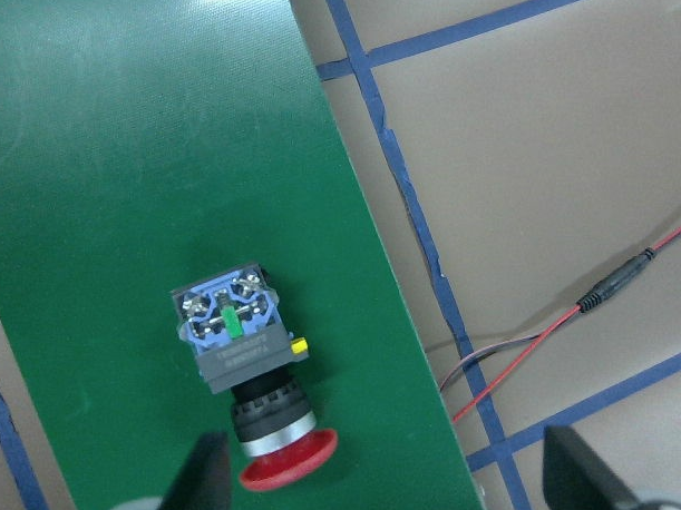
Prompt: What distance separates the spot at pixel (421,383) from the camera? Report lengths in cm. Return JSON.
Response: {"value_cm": 21.8}

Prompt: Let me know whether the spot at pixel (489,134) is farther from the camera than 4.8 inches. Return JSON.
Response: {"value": true}

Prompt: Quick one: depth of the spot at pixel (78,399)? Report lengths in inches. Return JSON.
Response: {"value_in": 7.9}

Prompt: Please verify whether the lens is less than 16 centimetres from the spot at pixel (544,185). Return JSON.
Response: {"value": false}

